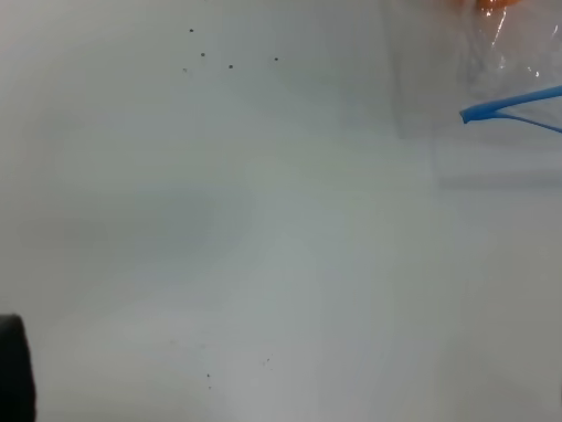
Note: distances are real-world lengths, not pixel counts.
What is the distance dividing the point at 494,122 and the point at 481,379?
160 millimetres

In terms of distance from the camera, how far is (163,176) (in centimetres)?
40.7

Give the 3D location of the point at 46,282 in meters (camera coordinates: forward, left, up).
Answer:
(0.383, 0.133, -0.040)

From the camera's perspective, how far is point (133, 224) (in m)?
0.40

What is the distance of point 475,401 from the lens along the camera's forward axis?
37.3 cm

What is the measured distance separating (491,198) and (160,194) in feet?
0.66

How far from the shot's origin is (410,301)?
1.277 ft

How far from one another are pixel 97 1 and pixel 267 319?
23.9cm

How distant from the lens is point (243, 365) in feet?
1.23

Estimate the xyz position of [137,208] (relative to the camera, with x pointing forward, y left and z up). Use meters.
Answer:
(0.399, 0.085, 0.002)

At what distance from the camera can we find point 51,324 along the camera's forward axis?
0.38 m

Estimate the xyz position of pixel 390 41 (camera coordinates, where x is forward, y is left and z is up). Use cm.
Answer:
(44.4, -7.2, 11.2)

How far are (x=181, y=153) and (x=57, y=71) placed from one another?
0.10 metres

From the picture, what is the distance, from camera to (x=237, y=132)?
1.371ft

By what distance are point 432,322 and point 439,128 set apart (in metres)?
0.12

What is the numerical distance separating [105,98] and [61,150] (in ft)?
0.14

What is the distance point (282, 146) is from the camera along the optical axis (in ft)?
1.36

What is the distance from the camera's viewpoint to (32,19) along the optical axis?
1.434ft
